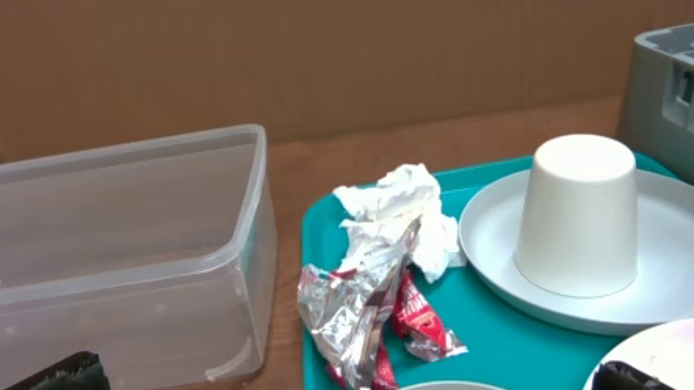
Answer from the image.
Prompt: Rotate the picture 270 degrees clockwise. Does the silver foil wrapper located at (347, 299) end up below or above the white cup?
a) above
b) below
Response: b

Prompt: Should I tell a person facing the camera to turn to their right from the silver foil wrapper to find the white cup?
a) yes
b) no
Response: b

